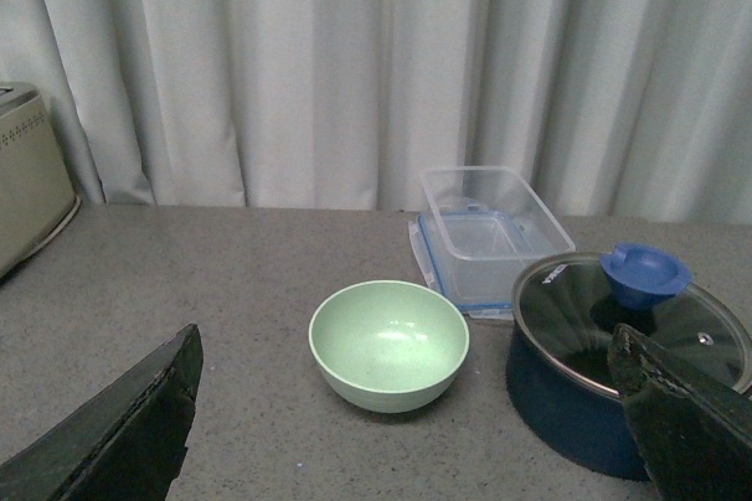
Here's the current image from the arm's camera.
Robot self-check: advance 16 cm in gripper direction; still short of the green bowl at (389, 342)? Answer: yes
